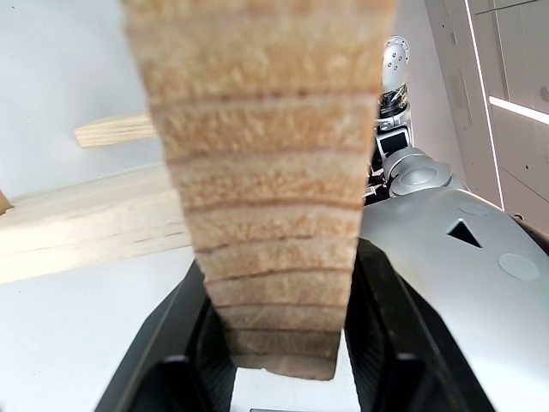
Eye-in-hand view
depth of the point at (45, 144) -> About 22.8 cm
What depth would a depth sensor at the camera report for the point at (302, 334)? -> About 6.2 cm
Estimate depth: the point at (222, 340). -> About 6.2 cm
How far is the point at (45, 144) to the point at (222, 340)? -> About 27.3 cm
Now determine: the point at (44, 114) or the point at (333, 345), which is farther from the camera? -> The point at (44, 114)
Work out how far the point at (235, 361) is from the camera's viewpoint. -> About 6.7 cm
